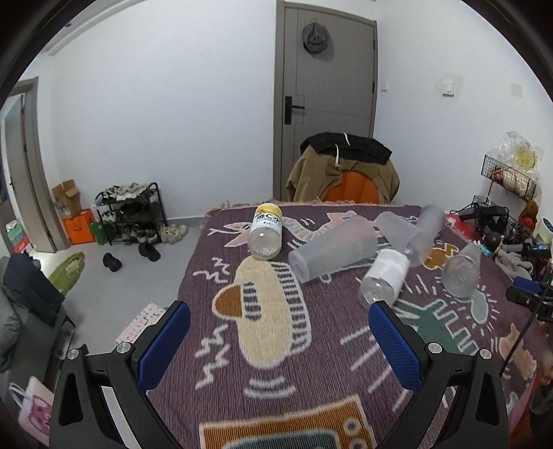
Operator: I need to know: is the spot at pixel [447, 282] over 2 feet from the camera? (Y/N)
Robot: N
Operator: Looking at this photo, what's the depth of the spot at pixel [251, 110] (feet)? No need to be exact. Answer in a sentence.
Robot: I'd estimate 5 feet.
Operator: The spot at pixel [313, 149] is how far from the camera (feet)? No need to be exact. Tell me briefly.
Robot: Roughly 3 feet from the viewpoint.
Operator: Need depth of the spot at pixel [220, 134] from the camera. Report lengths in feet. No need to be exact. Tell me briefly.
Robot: Looks like 5 feet.
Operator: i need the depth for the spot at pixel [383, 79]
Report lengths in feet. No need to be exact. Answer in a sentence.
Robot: Its depth is about 4 feet.
